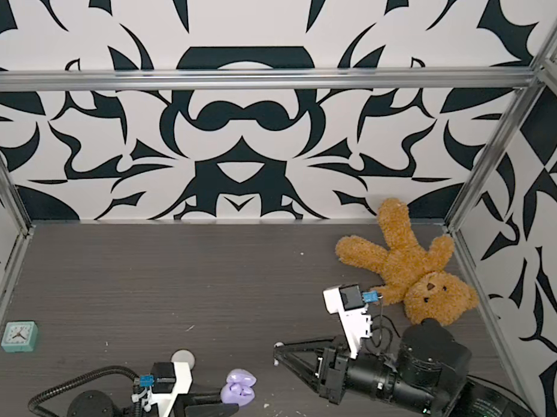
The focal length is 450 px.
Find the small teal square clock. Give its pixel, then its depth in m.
(21, 335), 0.990 m
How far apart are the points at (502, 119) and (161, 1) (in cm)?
79.7
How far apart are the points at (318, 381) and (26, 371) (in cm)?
67.2
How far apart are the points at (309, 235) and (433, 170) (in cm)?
35.3
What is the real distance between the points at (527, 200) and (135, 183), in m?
0.925
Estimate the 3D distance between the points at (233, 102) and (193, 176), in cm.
22.5
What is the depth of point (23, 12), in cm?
86.5
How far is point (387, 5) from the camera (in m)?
0.861
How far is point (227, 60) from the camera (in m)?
0.941
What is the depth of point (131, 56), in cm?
93.1
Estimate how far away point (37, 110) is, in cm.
102.8
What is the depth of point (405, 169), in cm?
116.3
